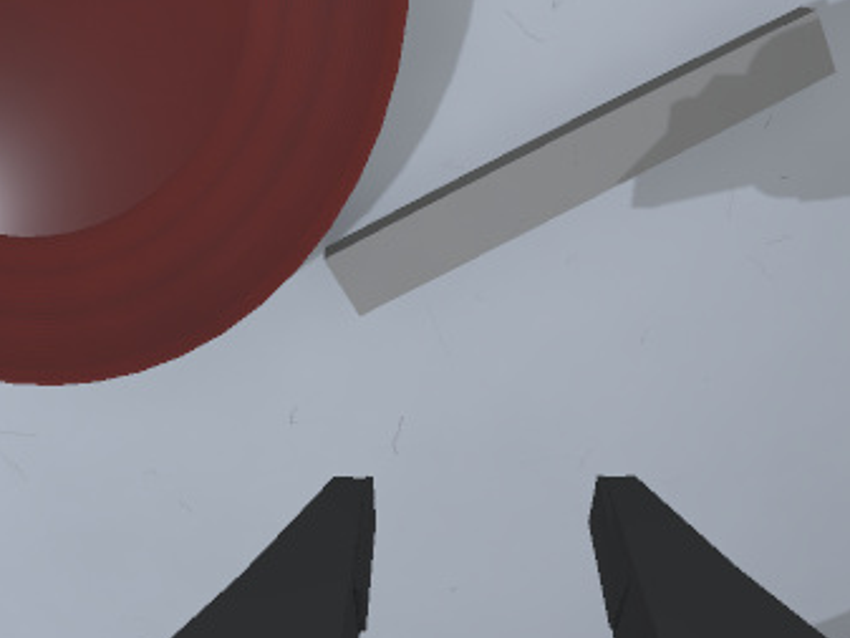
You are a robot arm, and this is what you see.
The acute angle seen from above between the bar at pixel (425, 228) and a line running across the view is 28°.
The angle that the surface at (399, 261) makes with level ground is 0°.
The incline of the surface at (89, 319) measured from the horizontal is 26°.
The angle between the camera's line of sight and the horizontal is 62°.
